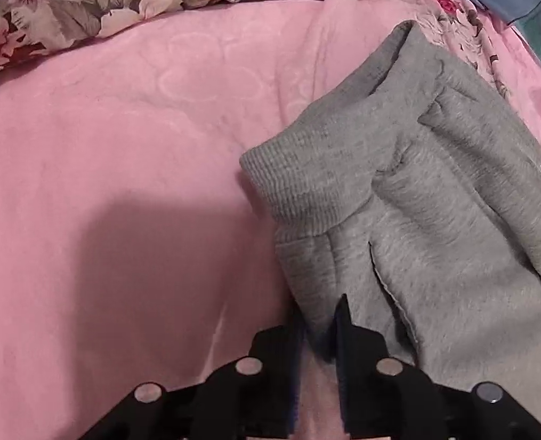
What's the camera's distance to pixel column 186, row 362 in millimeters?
102 mm
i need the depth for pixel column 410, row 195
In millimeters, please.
147 mm
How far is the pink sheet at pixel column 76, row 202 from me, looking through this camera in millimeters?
110 mm
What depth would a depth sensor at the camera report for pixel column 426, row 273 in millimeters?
140 mm
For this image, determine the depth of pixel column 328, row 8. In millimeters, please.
219 mm
